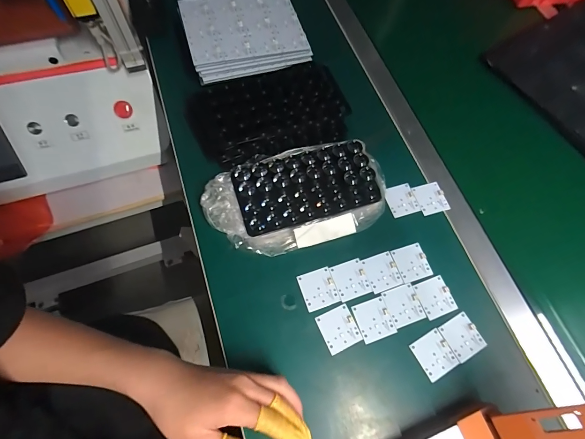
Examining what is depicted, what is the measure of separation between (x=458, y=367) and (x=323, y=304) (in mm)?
178

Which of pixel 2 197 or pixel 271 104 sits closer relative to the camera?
pixel 271 104

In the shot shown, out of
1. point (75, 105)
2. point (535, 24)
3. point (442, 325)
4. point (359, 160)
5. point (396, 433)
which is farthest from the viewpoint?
point (535, 24)

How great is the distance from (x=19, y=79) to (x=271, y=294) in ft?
1.77

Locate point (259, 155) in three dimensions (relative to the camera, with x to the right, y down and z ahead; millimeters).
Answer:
(-46, -90, 457)

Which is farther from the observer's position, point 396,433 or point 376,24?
point 376,24

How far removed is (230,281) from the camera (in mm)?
415

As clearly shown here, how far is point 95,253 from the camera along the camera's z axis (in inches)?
38.13

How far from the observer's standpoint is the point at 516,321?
408 mm

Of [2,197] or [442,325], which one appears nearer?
[442,325]

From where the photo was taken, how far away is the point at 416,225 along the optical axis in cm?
45.3

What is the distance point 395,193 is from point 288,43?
0.27 meters

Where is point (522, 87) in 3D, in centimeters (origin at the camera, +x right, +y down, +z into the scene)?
(40.2, -23.1, 55.3)

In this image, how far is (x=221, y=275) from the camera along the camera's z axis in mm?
419

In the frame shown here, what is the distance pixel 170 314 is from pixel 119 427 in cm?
15.7

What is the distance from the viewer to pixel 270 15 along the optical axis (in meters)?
0.51

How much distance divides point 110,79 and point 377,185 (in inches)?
19.21

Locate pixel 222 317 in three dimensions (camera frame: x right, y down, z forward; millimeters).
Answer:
(-87, 123, 402)

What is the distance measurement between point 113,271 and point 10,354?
0.73 m

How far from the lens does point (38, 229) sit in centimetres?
61.6

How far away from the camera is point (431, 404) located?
365mm

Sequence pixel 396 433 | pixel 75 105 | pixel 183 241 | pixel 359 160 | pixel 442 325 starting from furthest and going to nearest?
1. pixel 183 241
2. pixel 75 105
3. pixel 359 160
4. pixel 442 325
5. pixel 396 433

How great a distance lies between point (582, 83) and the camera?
0.56 m
